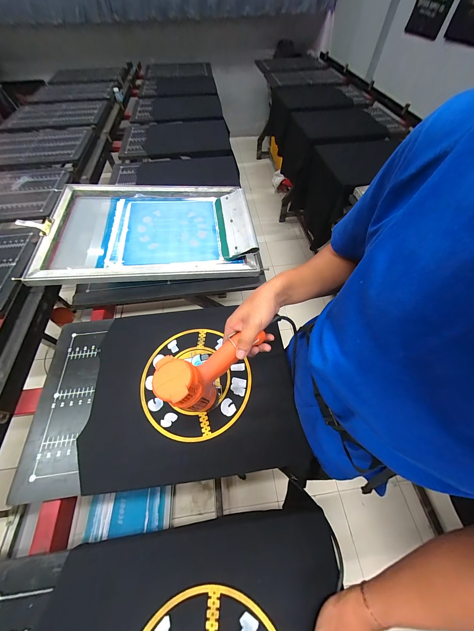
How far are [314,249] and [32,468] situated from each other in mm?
1468

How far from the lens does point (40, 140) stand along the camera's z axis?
1.335 metres

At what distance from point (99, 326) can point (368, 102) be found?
90.98 inches

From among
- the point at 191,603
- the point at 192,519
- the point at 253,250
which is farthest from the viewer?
the point at 192,519

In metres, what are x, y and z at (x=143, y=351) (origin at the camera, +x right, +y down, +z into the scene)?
(-0.250, 0.095, 0.584)

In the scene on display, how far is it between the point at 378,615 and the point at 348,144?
184.3 centimetres

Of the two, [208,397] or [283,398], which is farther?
[283,398]

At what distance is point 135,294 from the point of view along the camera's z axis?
685 millimetres

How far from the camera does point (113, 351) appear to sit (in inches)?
22.90

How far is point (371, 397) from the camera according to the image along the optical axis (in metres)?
0.272

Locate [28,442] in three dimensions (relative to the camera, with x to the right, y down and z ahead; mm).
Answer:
(-450, 275, 474)

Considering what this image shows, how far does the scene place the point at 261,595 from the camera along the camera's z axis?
36.0 centimetres

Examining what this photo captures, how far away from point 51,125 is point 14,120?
1.014 feet

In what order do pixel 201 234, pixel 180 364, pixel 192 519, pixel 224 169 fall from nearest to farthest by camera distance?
pixel 180 364 → pixel 201 234 → pixel 192 519 → pixel 224 169

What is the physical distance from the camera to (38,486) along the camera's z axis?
43.3 centimetres

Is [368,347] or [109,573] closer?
[368,347]

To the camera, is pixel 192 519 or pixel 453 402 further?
pixel 192 519

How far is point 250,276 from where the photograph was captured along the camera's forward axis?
0.713 meters

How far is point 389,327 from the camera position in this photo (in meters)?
0.247

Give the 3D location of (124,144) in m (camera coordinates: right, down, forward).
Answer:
(-0.637, -0.973, 1.248)

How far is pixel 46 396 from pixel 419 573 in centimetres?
75.3

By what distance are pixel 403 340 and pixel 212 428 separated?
1.336ft

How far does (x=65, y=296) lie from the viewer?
1.642 m
